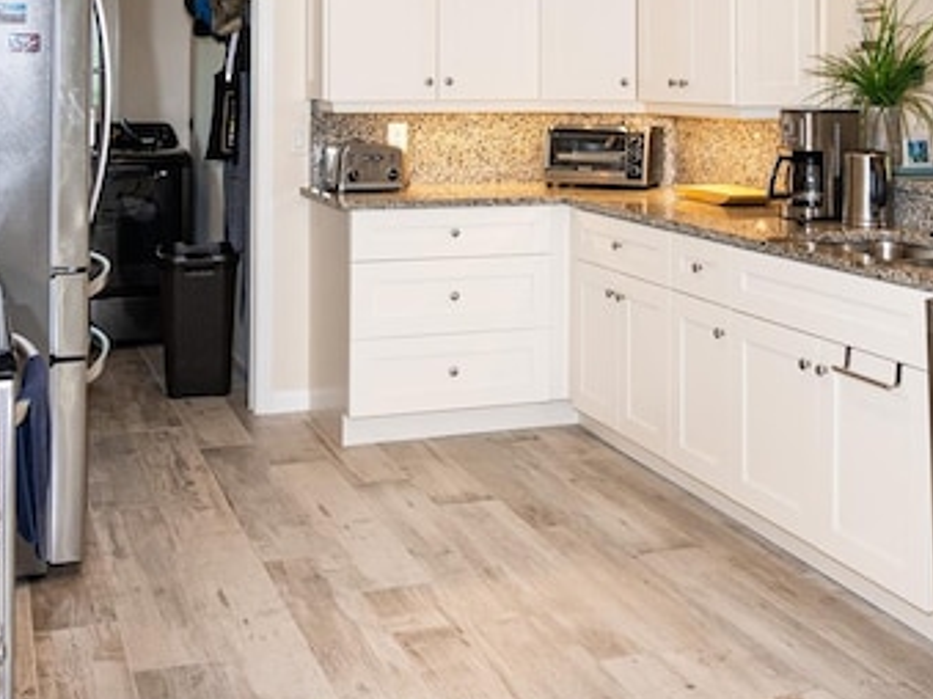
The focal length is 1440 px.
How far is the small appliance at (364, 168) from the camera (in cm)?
546.1
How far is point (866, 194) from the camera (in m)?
4.379
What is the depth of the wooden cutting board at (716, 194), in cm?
513.7
